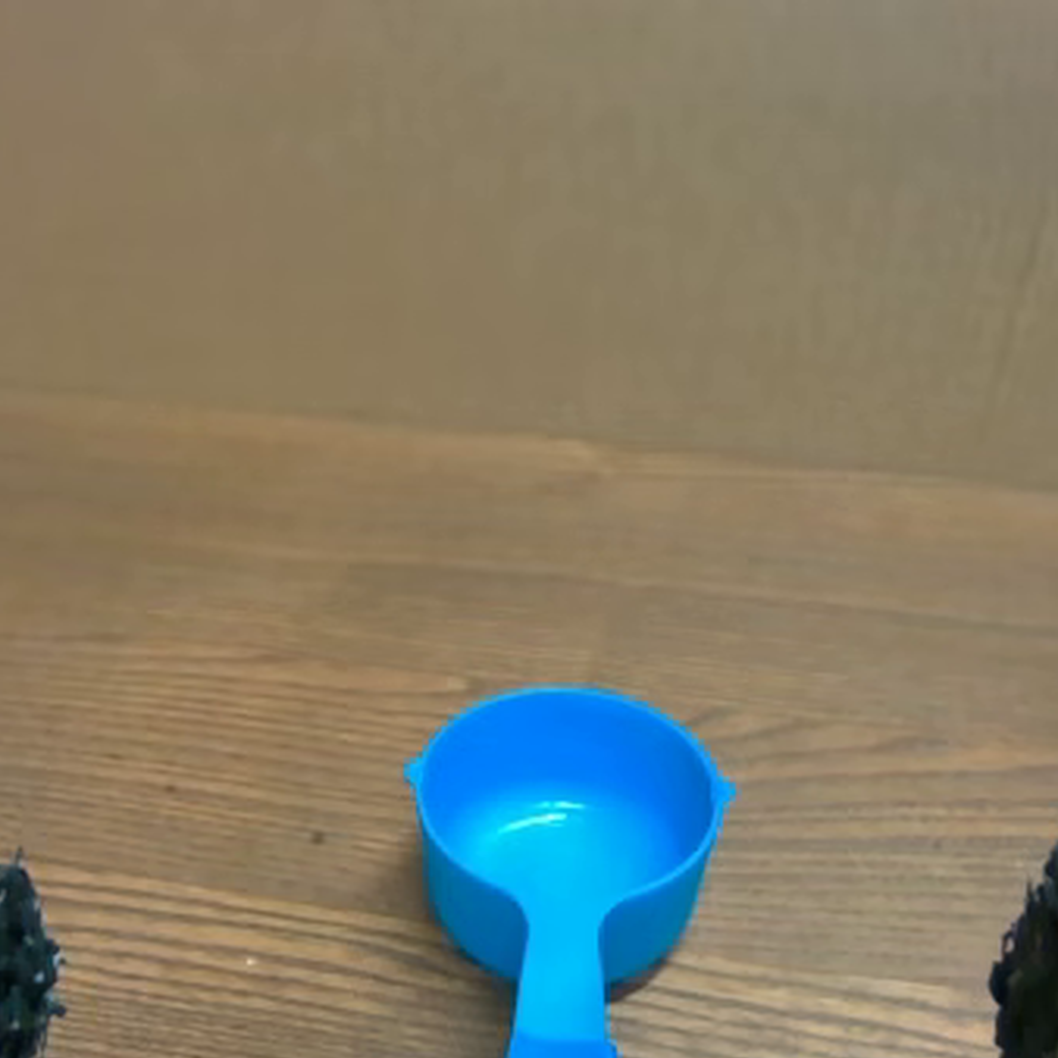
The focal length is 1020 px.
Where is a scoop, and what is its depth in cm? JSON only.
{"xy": [571, 793], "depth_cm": 33.6}
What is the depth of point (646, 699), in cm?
40.3
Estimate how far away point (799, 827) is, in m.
0.345
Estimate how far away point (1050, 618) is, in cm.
47.0
